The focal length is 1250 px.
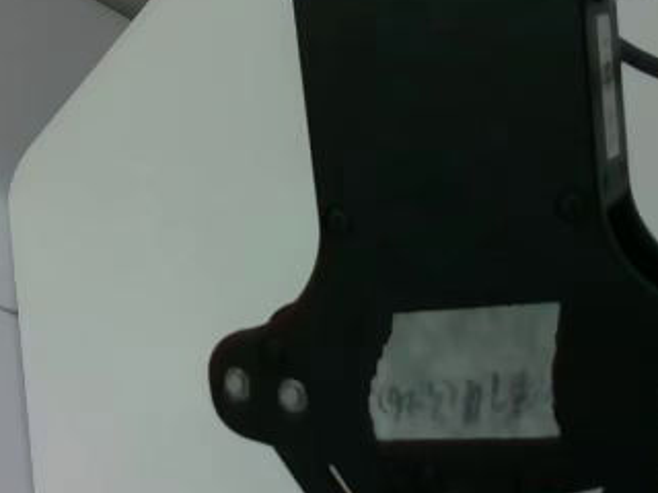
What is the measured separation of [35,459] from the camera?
0.629 meters

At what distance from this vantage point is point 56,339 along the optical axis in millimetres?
648

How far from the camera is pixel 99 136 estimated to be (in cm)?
67.2

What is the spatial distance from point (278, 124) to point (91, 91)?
0.631 feet

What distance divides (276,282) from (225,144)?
89 millimetres

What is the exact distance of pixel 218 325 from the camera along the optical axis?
538 mm

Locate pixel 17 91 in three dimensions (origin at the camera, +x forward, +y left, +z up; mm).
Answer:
(811, 204, 102)

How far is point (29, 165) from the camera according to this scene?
73.3 centimetres

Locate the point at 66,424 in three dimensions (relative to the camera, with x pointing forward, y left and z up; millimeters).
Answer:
(617, 131, -89)

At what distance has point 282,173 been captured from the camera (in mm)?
531

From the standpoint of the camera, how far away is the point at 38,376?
65.4cm

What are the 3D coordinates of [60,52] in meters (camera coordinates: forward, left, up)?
(0.883, 0.191, 0.139)

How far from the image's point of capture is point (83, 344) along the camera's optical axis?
0.625 m

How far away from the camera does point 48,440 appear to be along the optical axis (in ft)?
2.051

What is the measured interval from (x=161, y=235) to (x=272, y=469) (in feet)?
0.506

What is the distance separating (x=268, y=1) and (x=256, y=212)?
0.107 metres
